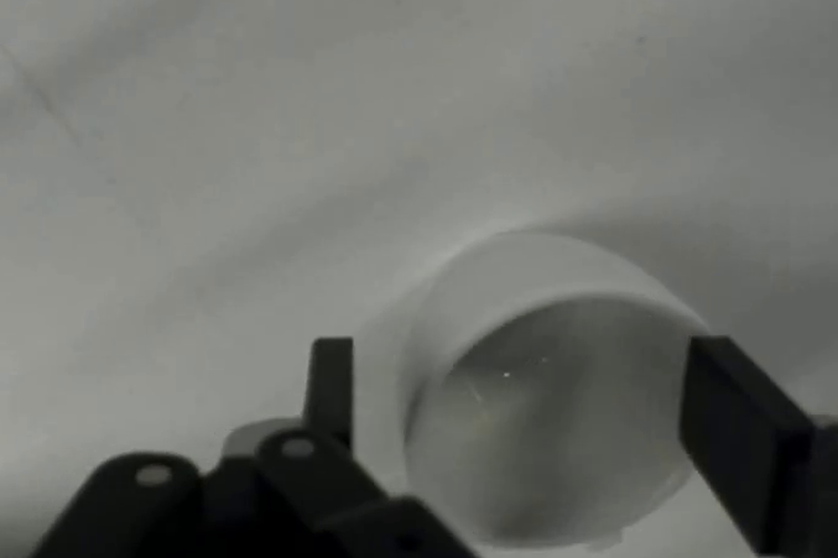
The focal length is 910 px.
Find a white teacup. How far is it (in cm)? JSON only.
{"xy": [551, 397], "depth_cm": 21.6}
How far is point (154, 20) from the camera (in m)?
0.173
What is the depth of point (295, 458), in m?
0.120
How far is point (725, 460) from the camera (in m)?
0.149
